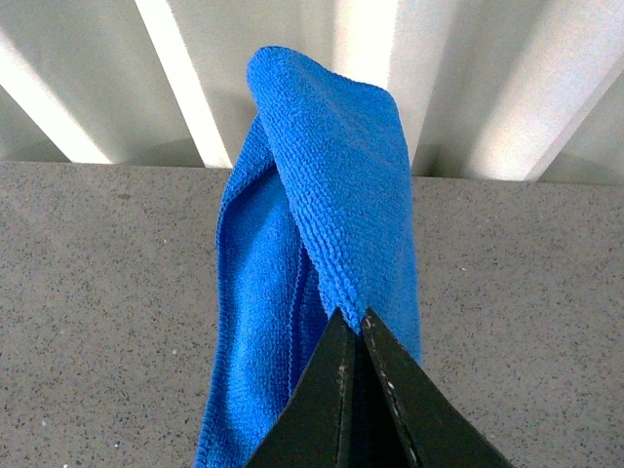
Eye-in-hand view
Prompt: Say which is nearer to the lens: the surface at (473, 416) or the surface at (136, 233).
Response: surface at (473, 416)

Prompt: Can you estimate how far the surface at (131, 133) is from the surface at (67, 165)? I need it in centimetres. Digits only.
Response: 7.8

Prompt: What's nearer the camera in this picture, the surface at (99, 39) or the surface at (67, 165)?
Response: surface at (99, 39)

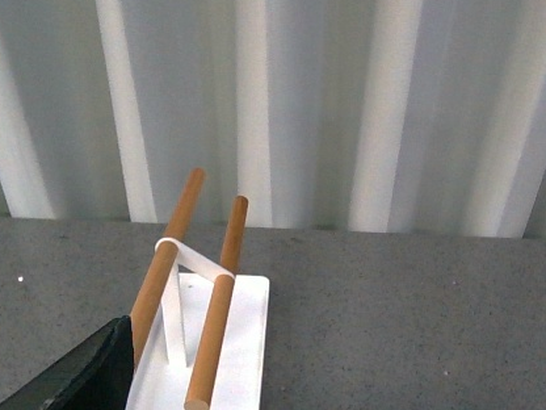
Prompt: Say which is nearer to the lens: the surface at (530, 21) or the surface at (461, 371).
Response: surface at (461, 371)

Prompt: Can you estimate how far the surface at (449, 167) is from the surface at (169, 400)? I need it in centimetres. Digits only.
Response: 45.9

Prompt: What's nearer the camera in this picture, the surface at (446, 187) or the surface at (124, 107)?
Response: surface at (124, 107)

